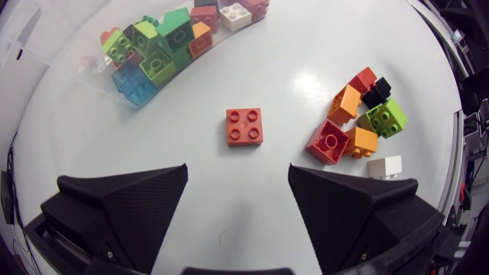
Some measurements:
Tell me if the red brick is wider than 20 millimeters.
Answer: Yes.
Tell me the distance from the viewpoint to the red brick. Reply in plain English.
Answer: I'd say 154 millimeters.
